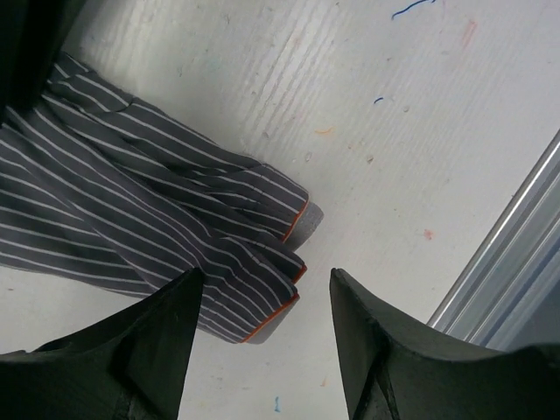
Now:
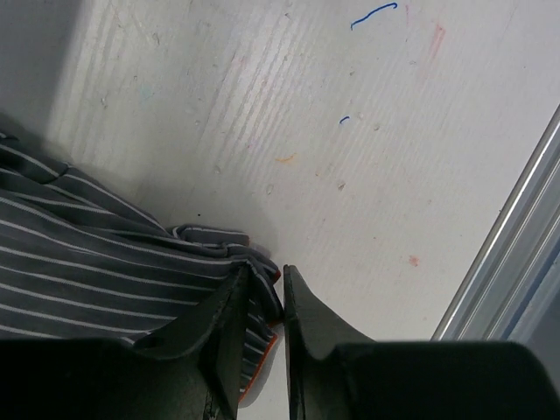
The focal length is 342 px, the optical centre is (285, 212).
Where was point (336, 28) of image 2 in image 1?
[379, 17]
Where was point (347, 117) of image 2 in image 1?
[381, 98]
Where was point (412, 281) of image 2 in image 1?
[425, 252]
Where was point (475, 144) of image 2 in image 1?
[495, 132]
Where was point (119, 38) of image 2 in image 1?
[197, 17]
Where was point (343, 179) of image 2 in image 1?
[372, 154]
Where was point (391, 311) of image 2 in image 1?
[403, 278]
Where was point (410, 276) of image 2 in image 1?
[424, 247]
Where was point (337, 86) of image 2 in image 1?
[374, 69]
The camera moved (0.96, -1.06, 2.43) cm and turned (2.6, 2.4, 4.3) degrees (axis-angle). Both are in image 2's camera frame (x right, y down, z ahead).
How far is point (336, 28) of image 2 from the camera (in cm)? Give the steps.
In image 1: (379, 17)
Lens distortion: small
With the camera's turn undone = (379, 17) rotated by (-2.6, -2.4, -4.3) degrees = (348, 33)
Parallax in x = 348 − 336 = 12 px
Pixels from centre = 348 − 285 = 63 px
Depth = (focal length × move right − pixels from centre × move ahead) / parallax = (342 × 0.96 − 63 × 2.43) / 12 = (328.32 − 153.09) / 12 = 175.23 / 12 = 14.6 cm
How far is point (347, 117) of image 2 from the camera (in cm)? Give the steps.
In image 1: (381, 98)
Lens distortion: small
With the camera's turn undone = (381, 98) rotated by (-2.6, -2.4, -4.3) degrees = (356, 110)
Parallax in x = 356 − 347 = 9 px, too small to triangulate
Depth ≈ 15.5 cm
